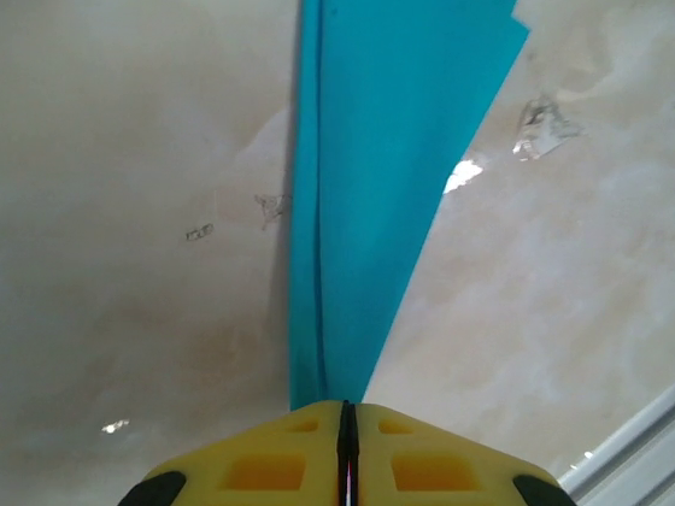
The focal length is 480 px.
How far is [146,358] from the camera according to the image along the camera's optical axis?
0.093m

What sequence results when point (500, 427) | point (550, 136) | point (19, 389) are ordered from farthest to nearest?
1. point (500, 427)
2. point (550, 136)
3. point (19, 389)

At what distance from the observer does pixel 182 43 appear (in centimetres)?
8.0

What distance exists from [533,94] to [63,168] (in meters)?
0.095

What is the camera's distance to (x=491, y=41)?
96 millimetres

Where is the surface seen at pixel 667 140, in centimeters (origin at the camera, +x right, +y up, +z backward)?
(8.6, 2.9, -12.0)

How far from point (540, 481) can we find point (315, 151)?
65 mm

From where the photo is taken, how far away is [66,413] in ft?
0.299

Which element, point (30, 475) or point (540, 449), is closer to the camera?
point (30, 475)

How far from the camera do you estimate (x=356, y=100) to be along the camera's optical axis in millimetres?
90

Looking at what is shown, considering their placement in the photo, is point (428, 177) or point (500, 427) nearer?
point (428, 177)

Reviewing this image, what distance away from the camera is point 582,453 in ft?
0.478

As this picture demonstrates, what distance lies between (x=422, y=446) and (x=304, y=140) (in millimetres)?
57

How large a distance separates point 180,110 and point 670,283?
0.141m

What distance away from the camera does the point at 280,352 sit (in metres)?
0.102

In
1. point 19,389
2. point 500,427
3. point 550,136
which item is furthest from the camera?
point 500,427

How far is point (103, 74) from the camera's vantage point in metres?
0.077

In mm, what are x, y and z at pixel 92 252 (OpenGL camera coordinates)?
(-44, 0, -84)

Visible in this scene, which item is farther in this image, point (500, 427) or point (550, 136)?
point (500, 427)

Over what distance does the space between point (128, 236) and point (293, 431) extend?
45 millimetres

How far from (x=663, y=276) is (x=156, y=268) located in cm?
13.7

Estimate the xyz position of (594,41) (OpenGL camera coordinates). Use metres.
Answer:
(0.058, 0.048, -0.105)

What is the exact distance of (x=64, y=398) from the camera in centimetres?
9.0
